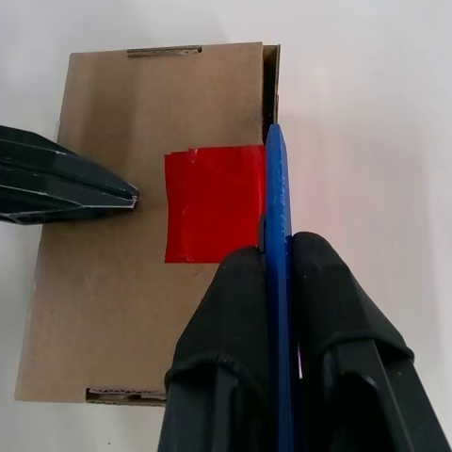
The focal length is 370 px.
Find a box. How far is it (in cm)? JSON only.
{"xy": [111, 310], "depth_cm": 12.1}
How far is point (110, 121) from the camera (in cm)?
14.5
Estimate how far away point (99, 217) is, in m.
0.130
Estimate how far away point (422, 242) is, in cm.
20.3
